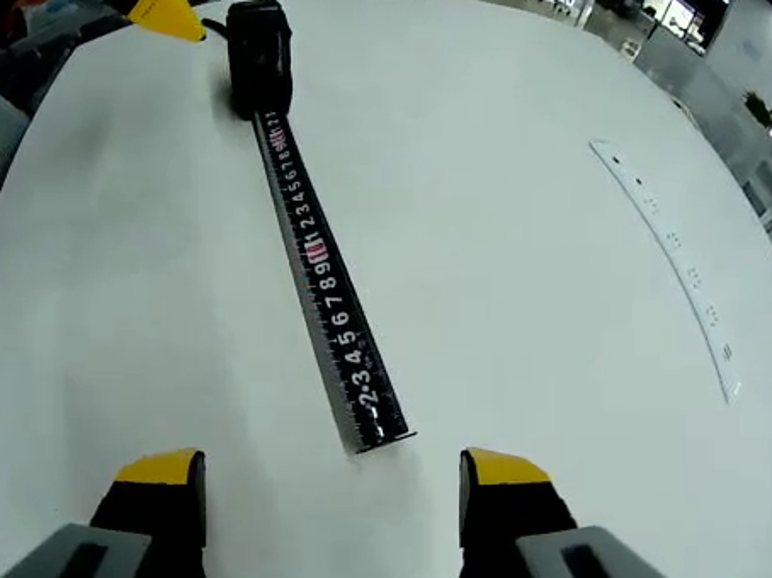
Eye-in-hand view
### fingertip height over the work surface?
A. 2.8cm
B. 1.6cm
A

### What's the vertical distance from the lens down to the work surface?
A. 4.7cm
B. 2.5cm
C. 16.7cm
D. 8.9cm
C

